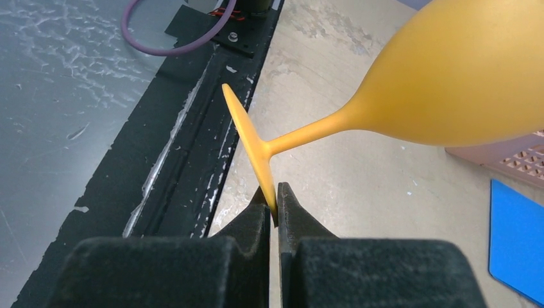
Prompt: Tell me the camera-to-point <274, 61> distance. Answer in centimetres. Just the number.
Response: 40.1

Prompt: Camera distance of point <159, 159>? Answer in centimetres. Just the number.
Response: 27.5

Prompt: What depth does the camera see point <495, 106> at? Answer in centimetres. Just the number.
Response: 10.8

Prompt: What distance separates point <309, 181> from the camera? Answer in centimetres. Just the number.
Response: 32.5

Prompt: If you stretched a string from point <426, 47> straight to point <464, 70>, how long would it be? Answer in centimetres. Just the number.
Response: 1.6

